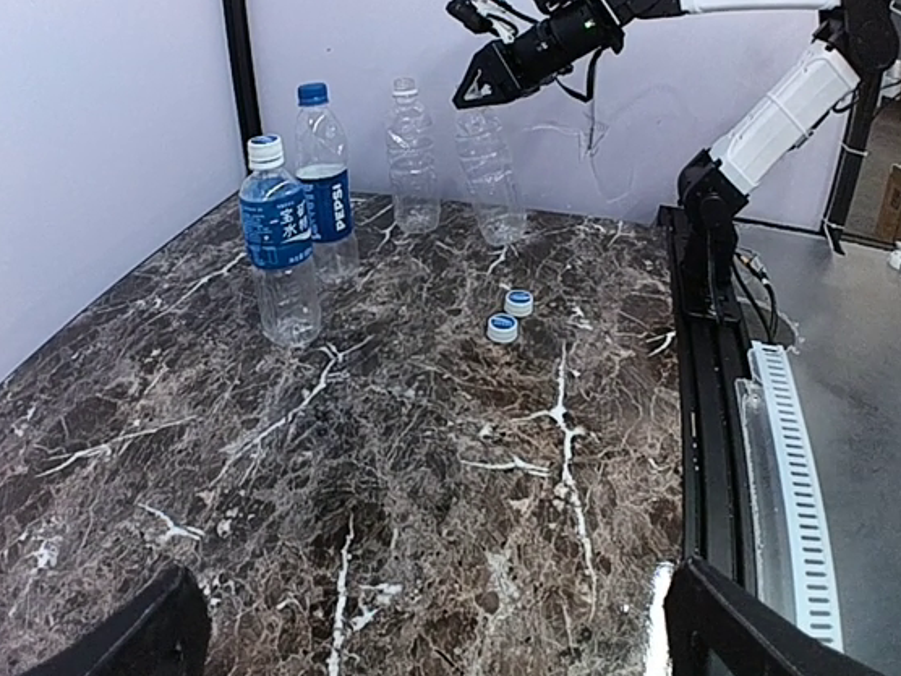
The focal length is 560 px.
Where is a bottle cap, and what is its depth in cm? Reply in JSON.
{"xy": [501, 329], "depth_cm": 55.1}
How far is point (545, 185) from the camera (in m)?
0.871
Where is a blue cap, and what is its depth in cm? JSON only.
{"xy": [311, 93], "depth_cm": 52.9}
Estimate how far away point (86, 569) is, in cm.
33.6
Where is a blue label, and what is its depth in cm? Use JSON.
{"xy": [279, 240], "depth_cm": 48.3}
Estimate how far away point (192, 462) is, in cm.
43.1
